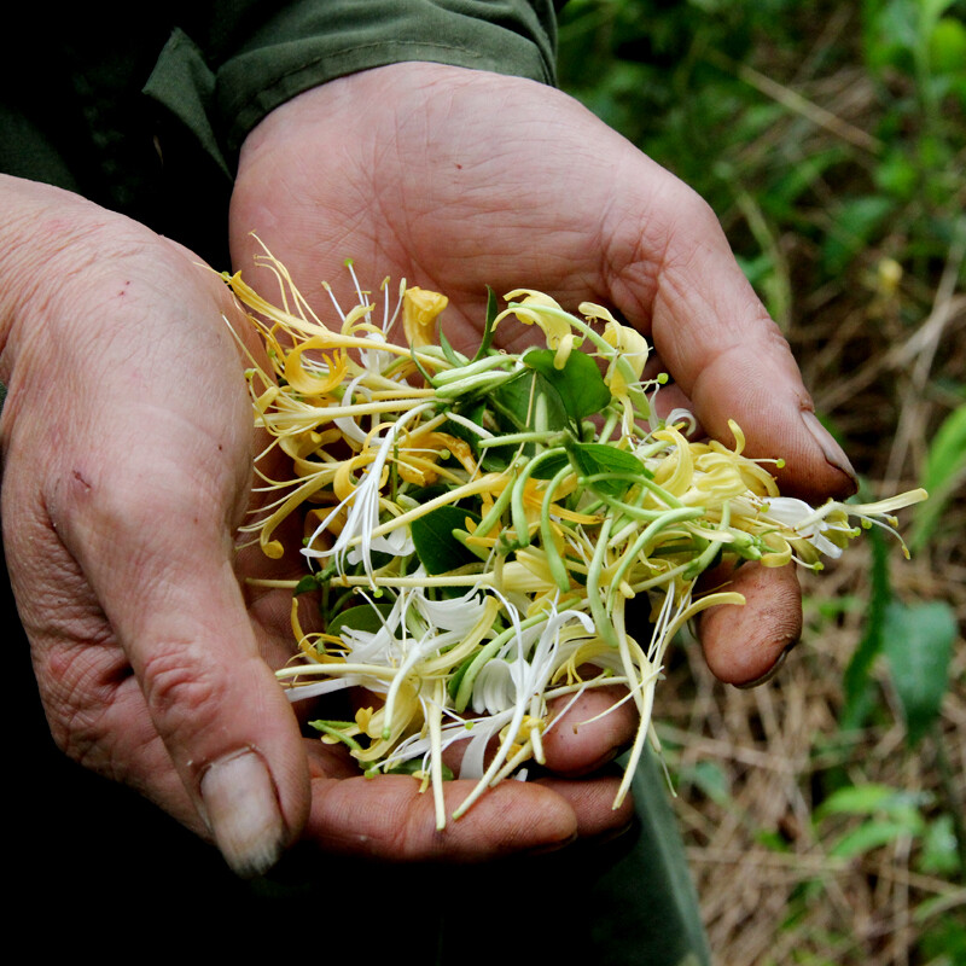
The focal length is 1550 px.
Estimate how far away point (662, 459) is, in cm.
29.5
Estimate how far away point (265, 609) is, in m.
0.293
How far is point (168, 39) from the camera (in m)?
0.318
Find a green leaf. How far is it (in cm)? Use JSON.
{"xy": [868, 640], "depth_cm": 35.8}
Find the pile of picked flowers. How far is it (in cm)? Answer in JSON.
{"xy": [496, 521], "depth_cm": 28.0}
